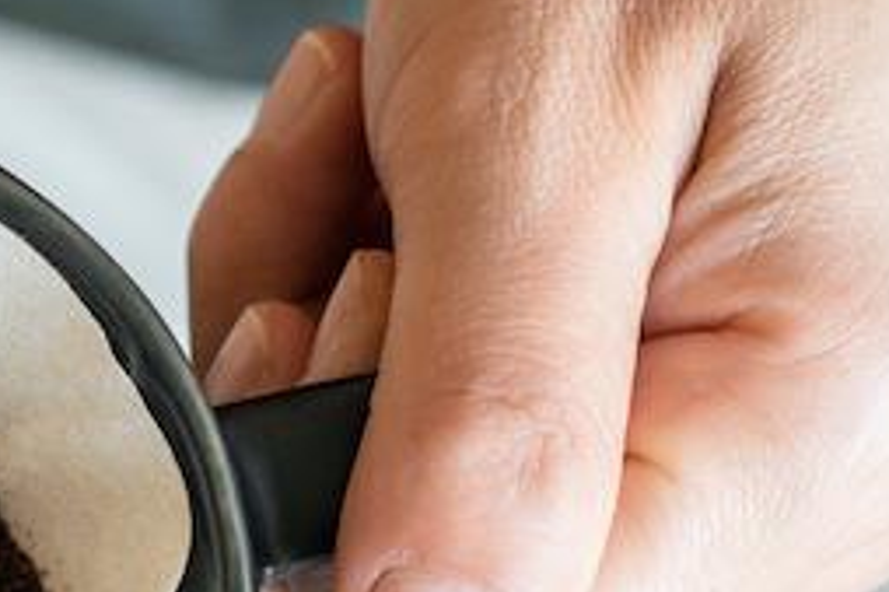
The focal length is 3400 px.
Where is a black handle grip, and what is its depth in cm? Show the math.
Location: (295, 467)
Endpoints: (271, 572), (316, 383)
Apparent span = sqrt((316 - 271)^2 + (572 - 383)^2) = 194 px
Actual span ≈ 2.0 cm
Distance from the camera = focal length * actual span / apparent span = 3400 * 2.0 / 194 = 35.1 cm
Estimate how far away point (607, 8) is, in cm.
39.6
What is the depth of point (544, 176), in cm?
38.3
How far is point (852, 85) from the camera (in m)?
0.40
